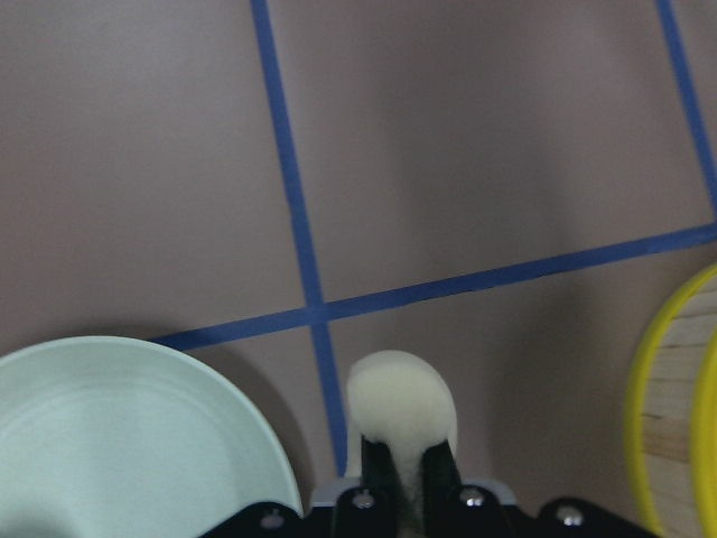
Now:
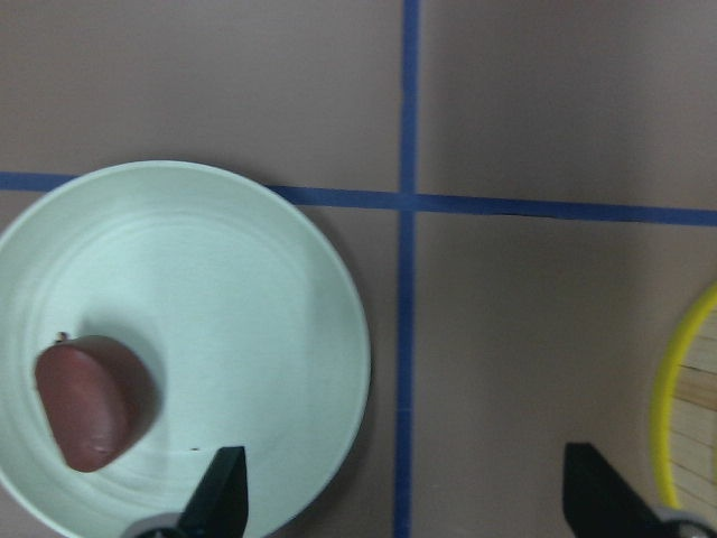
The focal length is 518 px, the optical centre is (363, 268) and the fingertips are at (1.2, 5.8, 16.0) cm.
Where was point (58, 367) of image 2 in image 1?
out of view
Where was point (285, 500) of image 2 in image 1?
out of view
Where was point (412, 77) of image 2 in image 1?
[297, 191]
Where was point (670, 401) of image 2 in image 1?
[642, 458]
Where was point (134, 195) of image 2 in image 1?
[29, 383]
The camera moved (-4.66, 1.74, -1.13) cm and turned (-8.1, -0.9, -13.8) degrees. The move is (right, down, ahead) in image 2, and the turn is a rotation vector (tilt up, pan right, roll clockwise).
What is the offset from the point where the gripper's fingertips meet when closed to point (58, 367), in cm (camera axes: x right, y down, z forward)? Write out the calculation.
Match in image 1: out of view, so can't triangulate
Depth by eye ≈ 24.0 cm
Right of the camera = (x - centre x) * depth / focal length = (58 - 363) * 24.0 / 518 = -14.1 cm
Down from the camera = (y - centre y) * depth / focal length = (367 - 268) * 24.0 / 518 = 4.6 cm
From the fingertips = (right, down, depth) - fingertips = (-14.1, 4.6, 24.0) - (1.2, 5.8, 16.0) = (-15.3, -1.2, 8.0) cm
Would the fingertips close on that exact spot? no
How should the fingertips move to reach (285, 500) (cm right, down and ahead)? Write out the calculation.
Match in image 1: out of view, so can't triangulate
Depth by eye ≈ 27.0 cm
Right of the camera = (x - centre x) * depth / focal length = (285 - 363) * 27.0 / 518 = -4.1 cm
Down from the camera = (y - centre y) * depth / focal length = (500 - 268) * 27.0 / 518 = 12.1 cm
From the fingertips = (right, down, depth) - fingertips = (-4.1, 12.1, 27.0) - (1.2, 5.8, 16.0) = (-5.3, 6.3, 11.0) cm
Would the fingertips close on that exact spot? no
